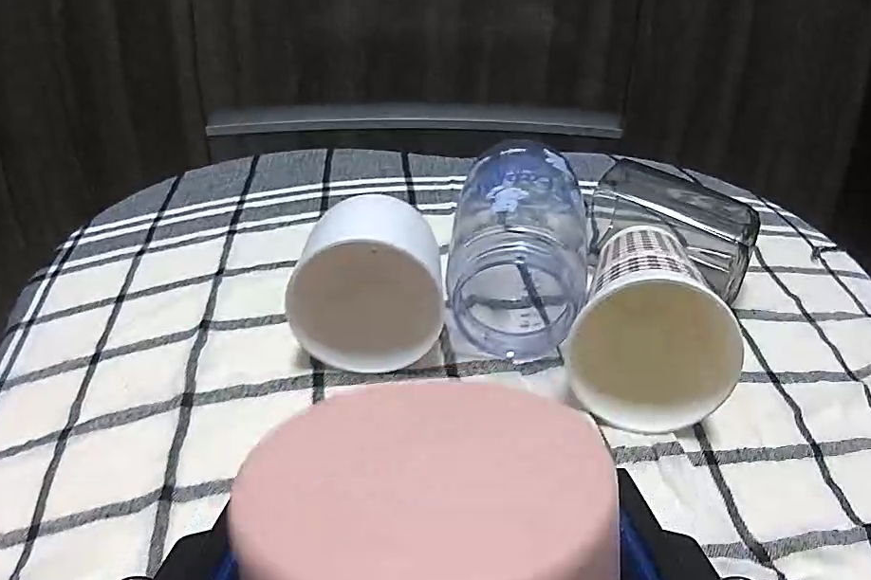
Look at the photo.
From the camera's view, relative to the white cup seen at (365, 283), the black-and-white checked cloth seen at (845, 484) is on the right.
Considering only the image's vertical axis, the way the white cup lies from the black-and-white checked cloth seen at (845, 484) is up.
